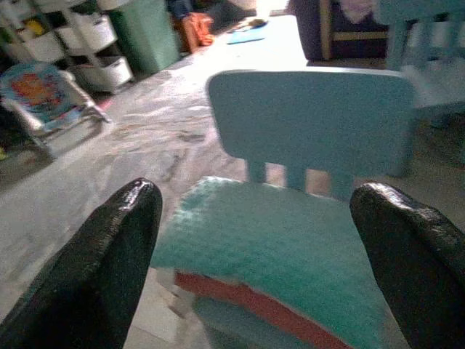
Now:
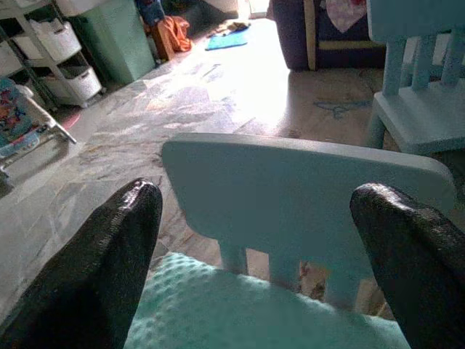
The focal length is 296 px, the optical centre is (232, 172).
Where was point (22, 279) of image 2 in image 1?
[67, 228]
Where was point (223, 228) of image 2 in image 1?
[250, 146]
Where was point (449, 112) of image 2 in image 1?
[444, 84]
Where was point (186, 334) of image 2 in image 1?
[223, 212]
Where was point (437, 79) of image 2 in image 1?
[435, 58]
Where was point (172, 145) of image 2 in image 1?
[216, 78]
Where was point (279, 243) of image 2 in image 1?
[292, 152]
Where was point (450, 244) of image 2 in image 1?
on the gripper
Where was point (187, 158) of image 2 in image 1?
[227, 87]
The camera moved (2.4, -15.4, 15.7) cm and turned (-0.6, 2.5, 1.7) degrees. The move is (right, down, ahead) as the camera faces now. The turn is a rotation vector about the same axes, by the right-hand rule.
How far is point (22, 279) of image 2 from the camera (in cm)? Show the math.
Same point in image 1: (67, 228)
Lens distortion: small
Without the rotation = (67, 228) rotated by (0.6, -2.5, -1.7) degrees = (52, 231)
Disparity in y = 231 - 279 = -48 px
Pixels from centre = 231 - 172 = 59 px
Depth = (focal length * move down - pixels from centre * move ahead) / disparity = (296 * (-15.4) - 59 * 15.7) / (-48) = (-4558.4 - 926.3) / (-48) = -5484.7 / (-48) = 114.3 cm
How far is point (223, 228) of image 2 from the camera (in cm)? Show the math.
Same point in image 1: (250, 146)
Lens distortion: small
Without the rotation = (250, 146) rotated by (0.6, -2.5, -1.7) degrees = (236, 143)
Disparity in y = 143 - 228 = -85 px
Pixels from centre = 143 - 172 = -29 px
Depth = (focal length * move down - pixels from centre * move ahead) / disparity = (296 * (-15.4) - (-29) * 15.7) / (-85) = (-4558.4 - (-455.3)) / (-85) = -4103.1 / (-85) = 48.3 cm
